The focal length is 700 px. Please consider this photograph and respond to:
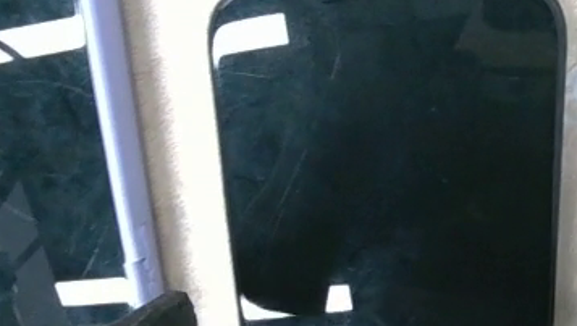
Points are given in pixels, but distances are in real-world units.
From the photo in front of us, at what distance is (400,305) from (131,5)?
0.286 ft

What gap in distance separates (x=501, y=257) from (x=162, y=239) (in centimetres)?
8.1

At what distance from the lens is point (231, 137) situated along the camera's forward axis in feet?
0.51

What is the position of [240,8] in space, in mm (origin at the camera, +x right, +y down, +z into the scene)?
(-9, -31, 148)

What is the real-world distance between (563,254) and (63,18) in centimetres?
11.5

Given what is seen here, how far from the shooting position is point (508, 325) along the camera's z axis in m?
0.15

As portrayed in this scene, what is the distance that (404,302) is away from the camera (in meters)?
0.15

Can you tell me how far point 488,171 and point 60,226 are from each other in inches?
3.83

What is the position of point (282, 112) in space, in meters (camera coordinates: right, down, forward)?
(-0.001, -0.010, 0.149)

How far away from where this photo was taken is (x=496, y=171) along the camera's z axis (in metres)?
0.14

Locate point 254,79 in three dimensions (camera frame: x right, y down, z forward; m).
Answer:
(-0.006, -0.017, 0.149)

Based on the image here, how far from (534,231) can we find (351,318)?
1.81 inches

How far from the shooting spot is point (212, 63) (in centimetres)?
15.3

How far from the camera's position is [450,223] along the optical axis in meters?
0.14

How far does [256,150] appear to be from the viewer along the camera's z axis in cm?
15.3

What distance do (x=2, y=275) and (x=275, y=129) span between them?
0.258ft

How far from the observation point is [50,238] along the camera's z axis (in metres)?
0.17

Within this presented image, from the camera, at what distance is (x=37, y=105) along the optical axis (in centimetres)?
16.1
